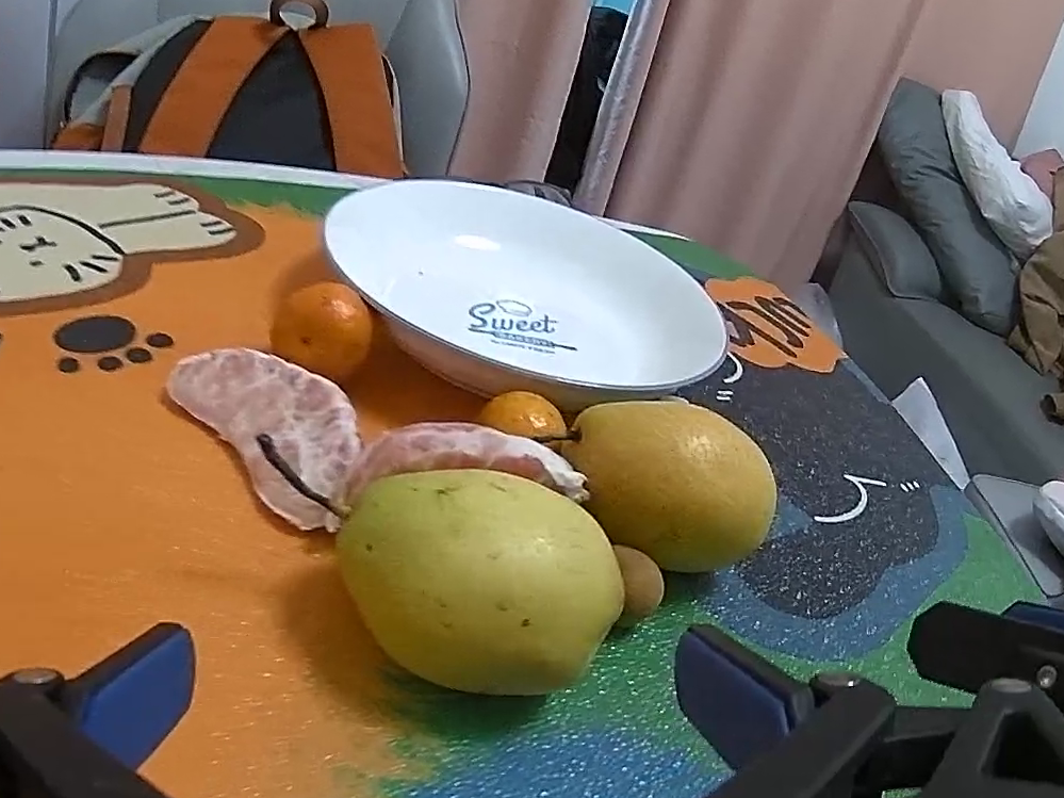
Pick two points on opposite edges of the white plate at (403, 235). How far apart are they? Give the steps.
True size ≈ 19.5 cm
Edges: (324, 242), (724, 358)
Size in the image = √((724 - 324)² + (358 - 242)²) = 416 px
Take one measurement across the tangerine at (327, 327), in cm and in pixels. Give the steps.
True size ≈ 4.1 cm
Edges: (278, 307), (372, 346)
Size in the image = √((372 - 278)² + (346 - 307)²) = 102 px
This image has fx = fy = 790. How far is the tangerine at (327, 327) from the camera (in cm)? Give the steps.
Distance = focal length · true size / size in the image = 790 · 4.1 / 102 = 31.8 cm
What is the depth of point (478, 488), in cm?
21.3
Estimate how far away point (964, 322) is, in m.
1.69
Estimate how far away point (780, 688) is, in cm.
10.3
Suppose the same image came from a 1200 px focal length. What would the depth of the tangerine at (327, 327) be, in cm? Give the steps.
Distance = focal length · true size / size in the image = 1200 · 4.1 / 102 = 48.2 cm
